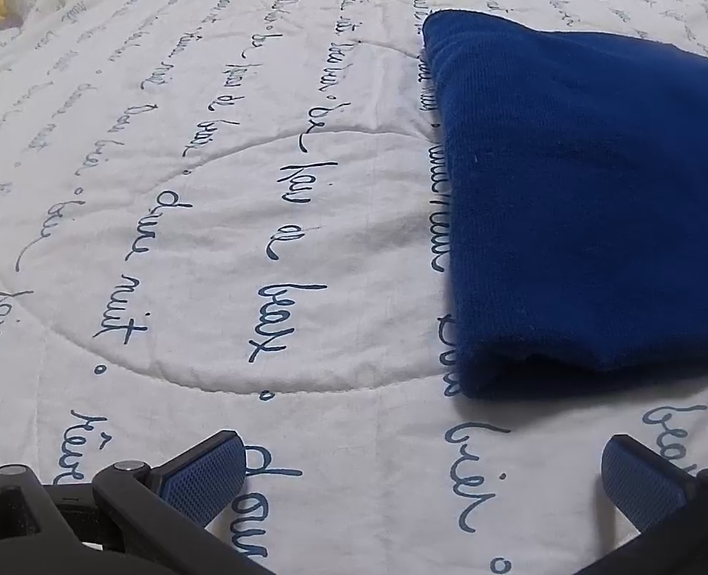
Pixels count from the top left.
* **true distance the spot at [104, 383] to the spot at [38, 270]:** 84 mm
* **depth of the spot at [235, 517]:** 145 mm
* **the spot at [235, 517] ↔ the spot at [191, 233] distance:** 128 mm
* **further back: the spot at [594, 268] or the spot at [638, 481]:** the spot at [594, 268]
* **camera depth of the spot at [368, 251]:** 213 mm
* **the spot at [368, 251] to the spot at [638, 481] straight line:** 136 mm
